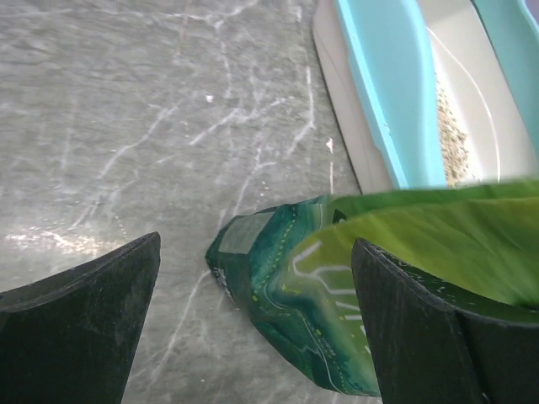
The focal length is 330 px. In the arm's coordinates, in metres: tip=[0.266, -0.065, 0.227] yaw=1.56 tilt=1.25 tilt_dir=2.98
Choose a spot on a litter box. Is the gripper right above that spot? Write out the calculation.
Litter box: at (429, 118)
Where the gripper would land: (172, 283)
Error right in the picture ≈ 0.227 m
Error up in the picture ≈ 0.174 m
Picture right, in the arm's axes = (cos(yaw), sin(yaw)) = (cos(1.56), sin(1.56)) = (0.011, 1.000)
Picture up, in the arm's axes = (-sin(yaw), cos(yaw)) = (-1.000, 0.011)
Move = error right × picture right + error up × picture up = 0.227 × (0.011, 1.000) + 0.174 × (-1.000, 0.011) = (-0.172, 0.229) m
Target = tip + move = (0.266, -0.065) + (-0.172, 0.229) = (0.094, 0.164) m
Distance to move = √((-0.172)² + 0.229²) = 0.286 m
Lined up (within 0.02 m)? 0.286 ≥ 0.02, so no
